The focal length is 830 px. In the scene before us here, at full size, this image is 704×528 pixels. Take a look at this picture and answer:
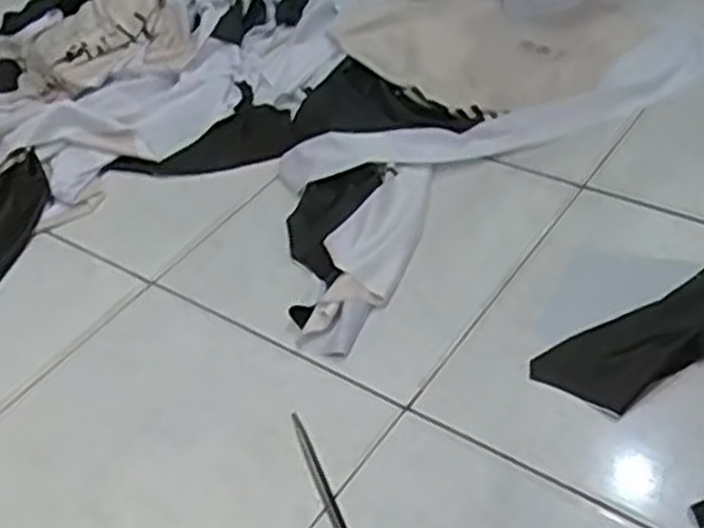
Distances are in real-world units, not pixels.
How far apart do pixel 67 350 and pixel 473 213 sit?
0.51 metres

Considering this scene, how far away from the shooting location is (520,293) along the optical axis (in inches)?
36.26

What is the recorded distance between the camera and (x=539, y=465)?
76.9cm

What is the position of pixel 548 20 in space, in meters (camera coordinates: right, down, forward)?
(0.313, -0.387, 1.290)

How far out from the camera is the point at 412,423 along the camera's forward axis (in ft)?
2.71

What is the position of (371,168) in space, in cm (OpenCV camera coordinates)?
(2.7, -12.7, 110.2)

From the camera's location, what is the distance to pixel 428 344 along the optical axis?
0.91 meters

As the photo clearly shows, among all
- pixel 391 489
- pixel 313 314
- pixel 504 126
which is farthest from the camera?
pixel 504 126

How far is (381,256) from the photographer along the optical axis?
1010 millimetres

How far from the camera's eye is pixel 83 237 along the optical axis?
1.16m

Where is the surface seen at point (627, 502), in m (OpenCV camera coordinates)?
(0.247, 0.214, 0.728)

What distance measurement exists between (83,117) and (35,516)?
0.66 metres

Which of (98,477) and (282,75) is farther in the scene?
(282,75)

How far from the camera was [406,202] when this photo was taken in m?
1.06

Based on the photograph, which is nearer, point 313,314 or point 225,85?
point 313,314

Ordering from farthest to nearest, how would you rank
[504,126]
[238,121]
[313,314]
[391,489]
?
[238,121]
[504,126]
[313,314]
[391,489]

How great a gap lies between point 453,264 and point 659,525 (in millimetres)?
396

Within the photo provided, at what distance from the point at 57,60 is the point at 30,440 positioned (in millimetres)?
700

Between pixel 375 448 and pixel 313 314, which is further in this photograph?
pixel 313 314

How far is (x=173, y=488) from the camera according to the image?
833mm

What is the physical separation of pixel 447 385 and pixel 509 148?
1.321 feet

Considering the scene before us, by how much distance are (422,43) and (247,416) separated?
0.68 meters

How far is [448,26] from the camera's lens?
4.368 feet
